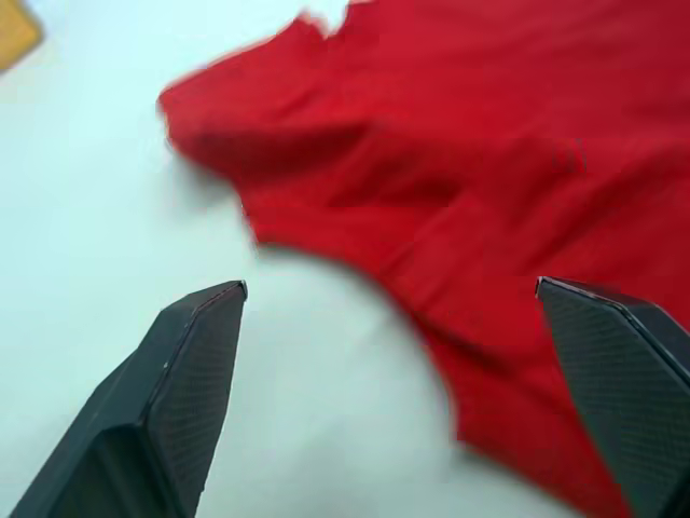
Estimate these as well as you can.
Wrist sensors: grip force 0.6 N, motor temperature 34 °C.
Input: The surface at (331, 435) vs the surface at (301, 97), which is nearer the lens?
Output: surface at (331, 435)
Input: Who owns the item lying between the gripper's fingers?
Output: The photo can't tell me who owns it.
Input: Verify: the surface at (402, 266) has smaller depth from the camera than the surface at (195, 174).
Output: yes
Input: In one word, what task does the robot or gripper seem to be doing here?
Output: Folding
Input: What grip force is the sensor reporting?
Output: The grip force is 0.6 N.
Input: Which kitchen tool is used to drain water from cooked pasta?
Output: A colander is used to drain cooked pasta.
Input: I need to know which is nearer the camera, the t-shirt near (453, 162) or the surface at (457, 465).
Output: surface at (457, 465)
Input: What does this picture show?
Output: A rumpled piece of red fabric lies on a pale surface between two dark gripper fingers, with part of a yellow object in the top left corner.
